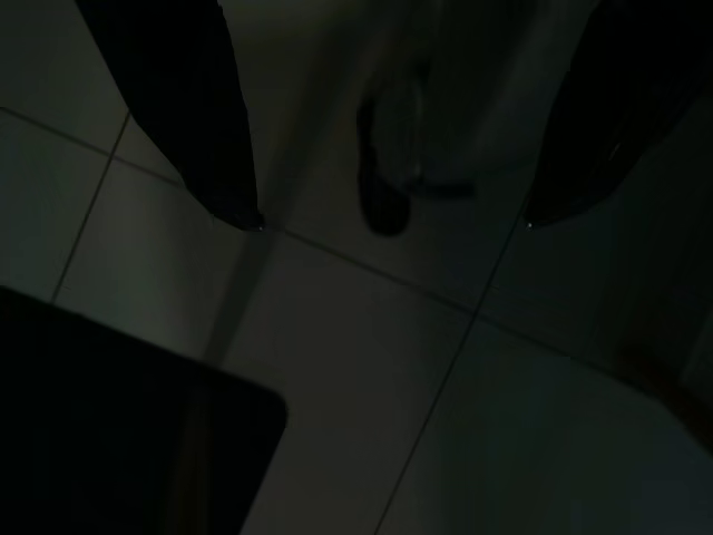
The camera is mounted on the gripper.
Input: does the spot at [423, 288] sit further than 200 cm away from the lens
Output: No
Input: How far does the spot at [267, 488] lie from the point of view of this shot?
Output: Approximately 69.2 cm
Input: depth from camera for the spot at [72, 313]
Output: Approximately 63.9 cm
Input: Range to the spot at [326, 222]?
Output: Approximately 64.1 cm
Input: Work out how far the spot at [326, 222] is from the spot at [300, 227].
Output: Approximately 3.9 cm
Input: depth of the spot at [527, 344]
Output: Approximately 68.1 cm
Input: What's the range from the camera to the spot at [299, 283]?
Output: Approximately 65.1 cm
